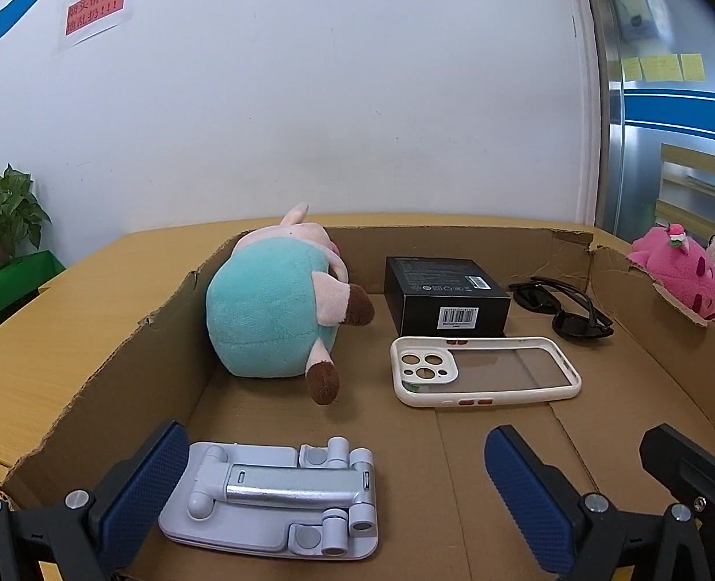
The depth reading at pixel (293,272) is 22.0 centimetres.
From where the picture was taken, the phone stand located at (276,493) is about 13.9 centimetres away.
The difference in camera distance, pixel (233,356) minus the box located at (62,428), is 12.9 centimetres.
